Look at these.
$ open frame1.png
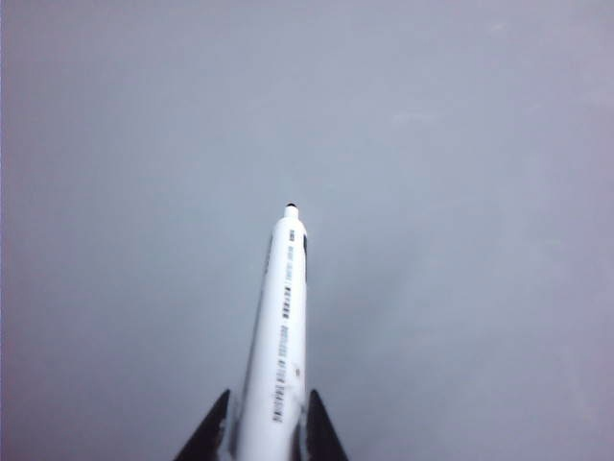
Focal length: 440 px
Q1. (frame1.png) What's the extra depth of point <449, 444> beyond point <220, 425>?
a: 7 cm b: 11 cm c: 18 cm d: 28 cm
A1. d

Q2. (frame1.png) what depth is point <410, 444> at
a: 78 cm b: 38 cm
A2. b

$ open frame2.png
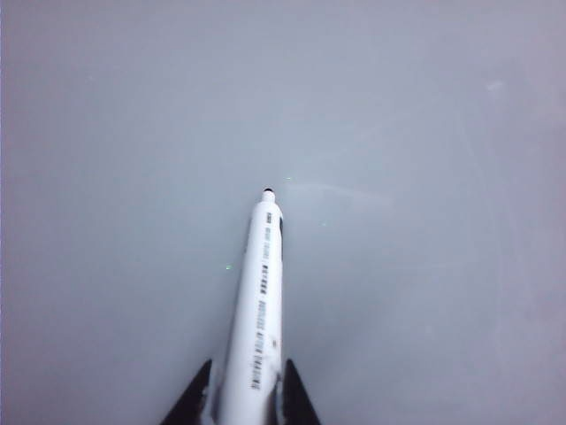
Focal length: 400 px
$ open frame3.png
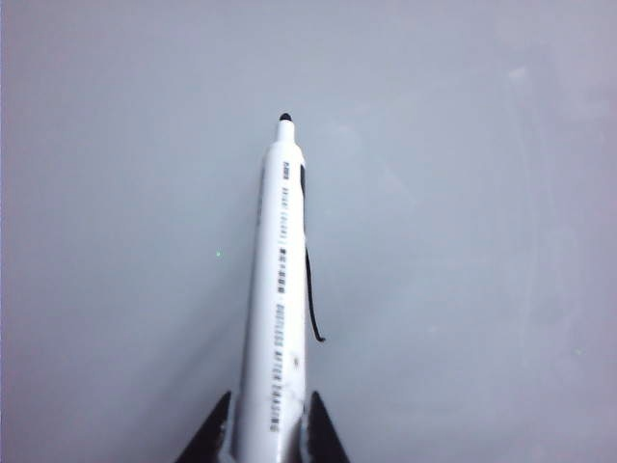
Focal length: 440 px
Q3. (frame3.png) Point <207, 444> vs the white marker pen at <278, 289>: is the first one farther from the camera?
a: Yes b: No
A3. b

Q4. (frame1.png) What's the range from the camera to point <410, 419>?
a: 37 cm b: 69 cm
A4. a

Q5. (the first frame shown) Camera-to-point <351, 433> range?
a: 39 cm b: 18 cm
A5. a

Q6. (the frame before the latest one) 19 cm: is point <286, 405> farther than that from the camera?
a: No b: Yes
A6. a

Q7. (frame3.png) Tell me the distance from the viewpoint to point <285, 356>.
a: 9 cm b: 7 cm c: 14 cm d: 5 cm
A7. a

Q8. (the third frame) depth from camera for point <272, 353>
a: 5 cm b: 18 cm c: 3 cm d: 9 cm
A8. d

